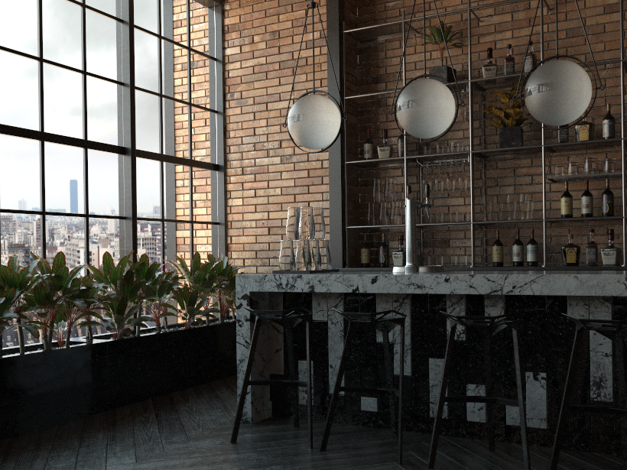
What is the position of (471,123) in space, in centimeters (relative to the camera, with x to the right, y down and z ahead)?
(127, -90, 544)

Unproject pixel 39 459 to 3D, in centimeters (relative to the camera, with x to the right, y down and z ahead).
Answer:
(-138, 113, 342)

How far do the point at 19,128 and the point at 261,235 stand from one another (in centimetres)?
239

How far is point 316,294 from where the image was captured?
161 inches

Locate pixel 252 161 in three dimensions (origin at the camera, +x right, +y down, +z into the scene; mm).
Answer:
(-569, -688, 6418)

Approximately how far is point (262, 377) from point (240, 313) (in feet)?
1.40

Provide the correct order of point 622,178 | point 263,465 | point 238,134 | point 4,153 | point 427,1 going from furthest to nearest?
1. point 238,134
2. point 427,1
3. point 622,178
4. point 4,153
5. point 263,465

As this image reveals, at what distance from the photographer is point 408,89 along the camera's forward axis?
12.6 ft

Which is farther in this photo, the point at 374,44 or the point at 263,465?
the point at 374,44

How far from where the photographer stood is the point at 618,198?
207 inches

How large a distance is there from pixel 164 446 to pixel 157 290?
1848 mm

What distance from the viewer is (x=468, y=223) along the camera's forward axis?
5432 mm

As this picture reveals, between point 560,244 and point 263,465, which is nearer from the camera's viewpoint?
point 263,465

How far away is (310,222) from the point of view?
4261mm

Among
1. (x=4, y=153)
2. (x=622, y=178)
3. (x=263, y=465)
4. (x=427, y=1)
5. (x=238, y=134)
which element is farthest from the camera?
(x=238, y=134)

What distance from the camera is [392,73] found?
20.3 feet

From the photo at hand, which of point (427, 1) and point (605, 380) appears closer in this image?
point (605, 380)

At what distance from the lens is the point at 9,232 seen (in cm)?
458

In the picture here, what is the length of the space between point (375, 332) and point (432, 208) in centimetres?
233

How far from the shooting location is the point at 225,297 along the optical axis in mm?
6231

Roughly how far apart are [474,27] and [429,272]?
9.40 ft

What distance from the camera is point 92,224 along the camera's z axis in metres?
5.20

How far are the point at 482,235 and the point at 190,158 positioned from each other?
8.81 feet
